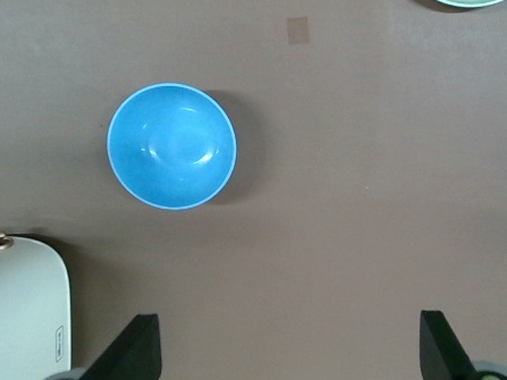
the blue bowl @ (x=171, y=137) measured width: 13.5 centimeters
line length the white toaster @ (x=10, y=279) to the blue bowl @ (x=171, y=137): 21.3 centimeters
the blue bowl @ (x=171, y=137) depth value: 50.6 centimeters
